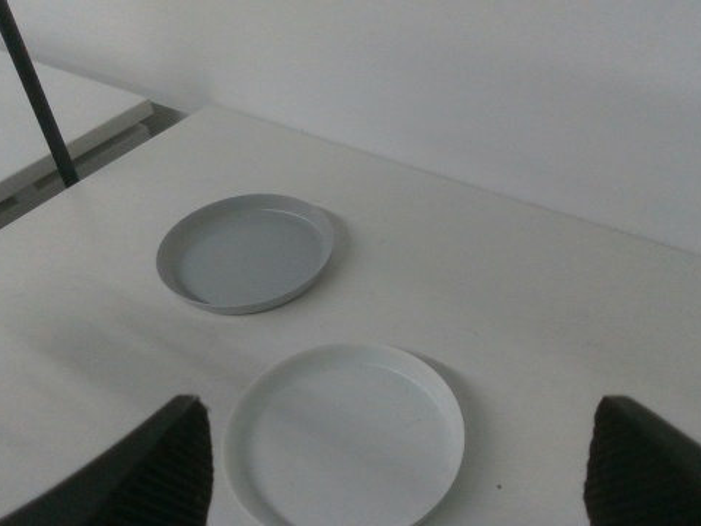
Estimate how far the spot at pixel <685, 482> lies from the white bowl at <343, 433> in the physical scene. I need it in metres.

About 0.451 m apart.

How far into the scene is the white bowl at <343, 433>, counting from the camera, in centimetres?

Maybe 52.2 cm.

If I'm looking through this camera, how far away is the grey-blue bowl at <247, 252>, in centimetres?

Maybe 71.0 cm.

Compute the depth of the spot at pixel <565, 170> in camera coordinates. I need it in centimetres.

Looks like 69.2 cm.

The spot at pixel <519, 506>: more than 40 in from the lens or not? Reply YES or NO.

NO

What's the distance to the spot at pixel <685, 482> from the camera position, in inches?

About 3.4 in from the camera.

